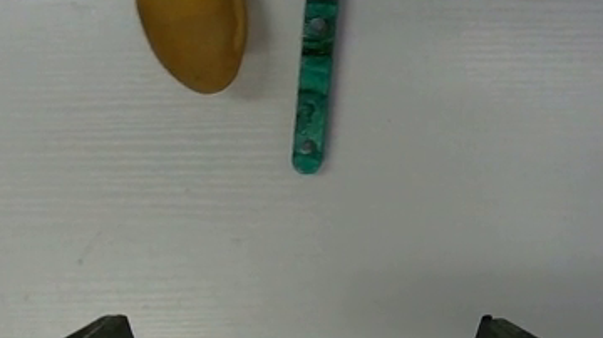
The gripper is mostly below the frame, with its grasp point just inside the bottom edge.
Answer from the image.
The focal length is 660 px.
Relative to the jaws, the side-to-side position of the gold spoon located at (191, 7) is four centimetres to the left.
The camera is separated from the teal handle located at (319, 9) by twenty-four centimetres.
